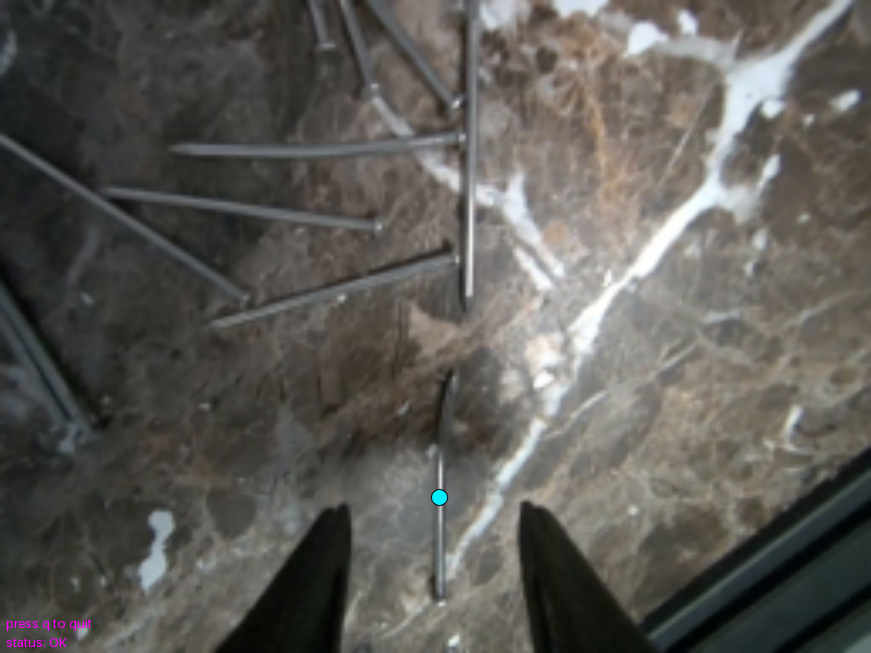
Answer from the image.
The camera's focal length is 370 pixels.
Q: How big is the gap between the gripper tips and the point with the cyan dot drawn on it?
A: 24 millimeters
